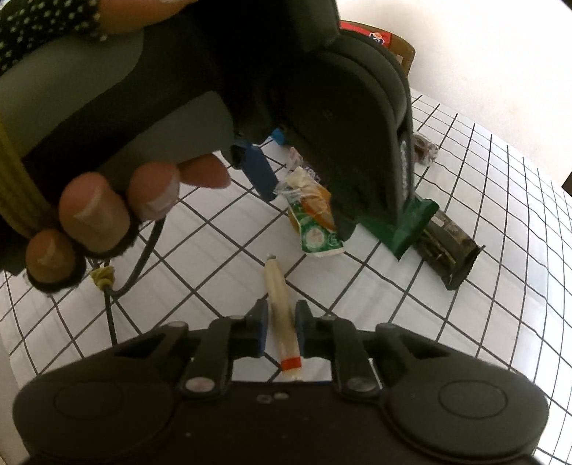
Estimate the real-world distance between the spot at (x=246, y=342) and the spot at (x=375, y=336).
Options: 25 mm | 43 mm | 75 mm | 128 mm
43 mm
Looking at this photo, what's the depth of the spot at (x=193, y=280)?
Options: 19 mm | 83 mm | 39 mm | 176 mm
176 mm
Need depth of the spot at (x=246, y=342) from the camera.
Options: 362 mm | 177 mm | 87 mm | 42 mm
87 mm
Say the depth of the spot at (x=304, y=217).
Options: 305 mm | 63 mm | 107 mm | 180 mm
180 mm
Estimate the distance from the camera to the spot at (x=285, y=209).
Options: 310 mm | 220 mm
220 mm
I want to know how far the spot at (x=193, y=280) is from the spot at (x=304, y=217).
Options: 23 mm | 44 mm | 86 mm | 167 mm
86 mm
